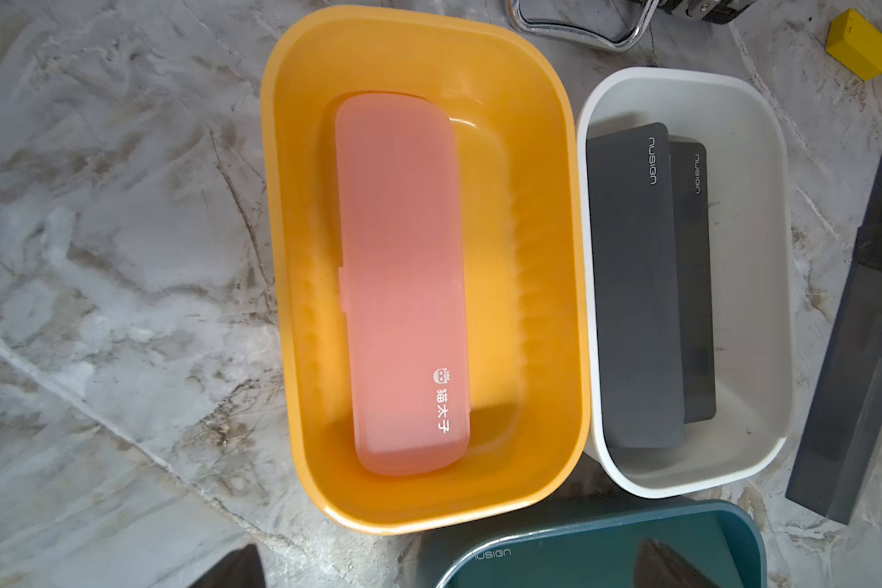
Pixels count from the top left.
### Give me the width of the pink case at (401, 287), please.
7.6 cm.

### The yellow tub at (278, 227) or the pink case at (401, 287), farther from camera?
The pink case.

